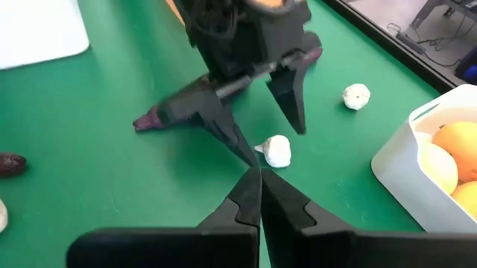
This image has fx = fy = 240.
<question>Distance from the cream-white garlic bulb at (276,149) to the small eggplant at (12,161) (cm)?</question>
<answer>Approx. 24.9cm</answer>
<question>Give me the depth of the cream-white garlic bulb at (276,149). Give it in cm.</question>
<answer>Approx. 25.5cm</answer>
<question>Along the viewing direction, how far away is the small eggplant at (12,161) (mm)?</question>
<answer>Approx. 218mm</answer>
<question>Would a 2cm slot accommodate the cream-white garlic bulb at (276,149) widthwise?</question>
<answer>No</answer>
